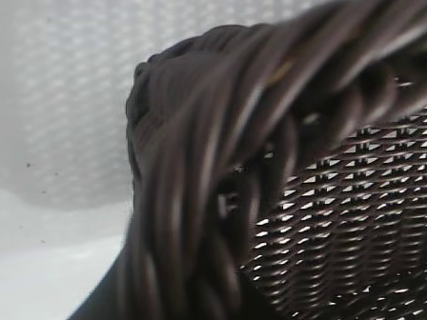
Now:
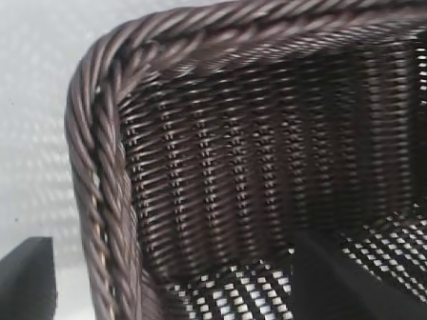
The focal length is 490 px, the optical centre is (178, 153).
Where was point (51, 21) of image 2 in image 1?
out of view
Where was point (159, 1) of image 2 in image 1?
out of view
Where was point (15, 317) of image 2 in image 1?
on the gripper
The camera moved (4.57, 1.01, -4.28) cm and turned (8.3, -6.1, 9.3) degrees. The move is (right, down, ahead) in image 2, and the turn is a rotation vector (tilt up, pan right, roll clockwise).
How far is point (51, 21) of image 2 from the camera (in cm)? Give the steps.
Same point in image 1: out of view, so can't triangulate
Depth by eye ≈ 24.6 cm
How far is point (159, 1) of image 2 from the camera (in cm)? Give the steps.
Same point in image 1: out of view, so can't triangulate
Depth by eye ≈ 26.3 cm
